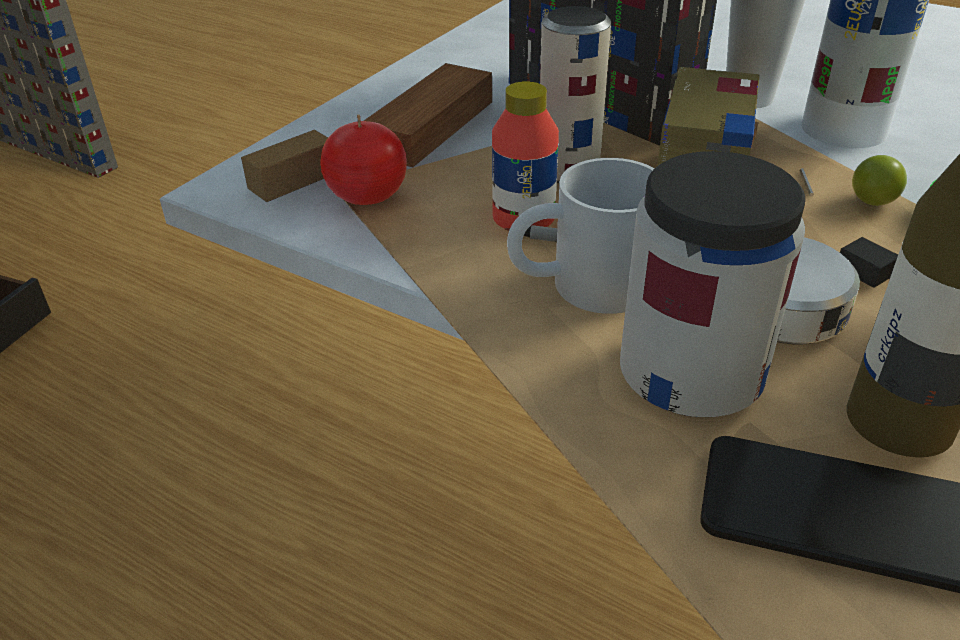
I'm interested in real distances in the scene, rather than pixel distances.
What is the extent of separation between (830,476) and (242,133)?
195.1cm

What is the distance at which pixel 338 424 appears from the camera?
4.477 feet

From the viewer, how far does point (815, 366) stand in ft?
1.788

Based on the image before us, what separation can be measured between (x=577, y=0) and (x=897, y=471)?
49.9 cm

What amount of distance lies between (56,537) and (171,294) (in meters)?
0.562

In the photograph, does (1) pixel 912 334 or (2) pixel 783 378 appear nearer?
(1) pixel 912 334

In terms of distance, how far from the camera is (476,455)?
4.294 feet

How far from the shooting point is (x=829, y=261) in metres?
0.574

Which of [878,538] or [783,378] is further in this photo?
[783,378]

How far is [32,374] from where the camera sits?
146.9 centimetres

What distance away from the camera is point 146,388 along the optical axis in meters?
1.437

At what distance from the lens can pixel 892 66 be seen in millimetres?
727

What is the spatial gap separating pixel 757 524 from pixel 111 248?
162.1 cm

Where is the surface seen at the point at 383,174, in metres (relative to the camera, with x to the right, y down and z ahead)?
(-0.075, -0.113, 0.671)

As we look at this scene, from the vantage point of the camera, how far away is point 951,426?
0.472 m

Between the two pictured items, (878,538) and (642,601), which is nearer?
(878,538)

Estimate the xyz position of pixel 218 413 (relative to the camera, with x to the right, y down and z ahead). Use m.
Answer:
(-0.421, 0.150, 1.388)
